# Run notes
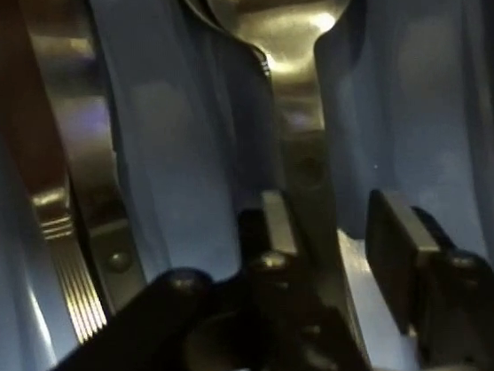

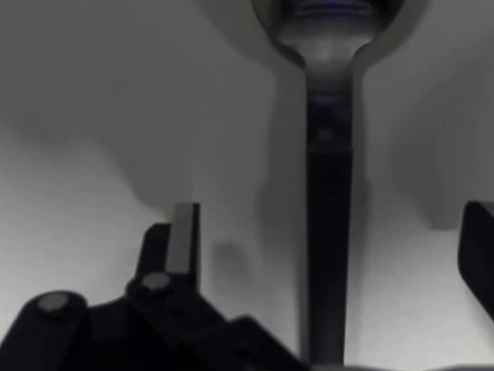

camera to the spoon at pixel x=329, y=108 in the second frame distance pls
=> 156 mm
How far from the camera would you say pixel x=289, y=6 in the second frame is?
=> 145 mm
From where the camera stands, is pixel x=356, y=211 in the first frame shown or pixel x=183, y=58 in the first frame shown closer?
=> pixel x=183, y=58 in the first frame shown
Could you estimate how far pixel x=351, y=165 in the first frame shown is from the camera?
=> 164 mm
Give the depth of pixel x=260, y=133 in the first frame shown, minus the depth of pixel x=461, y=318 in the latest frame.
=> -26 mm
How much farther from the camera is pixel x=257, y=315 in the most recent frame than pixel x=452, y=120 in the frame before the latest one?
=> 25 mm
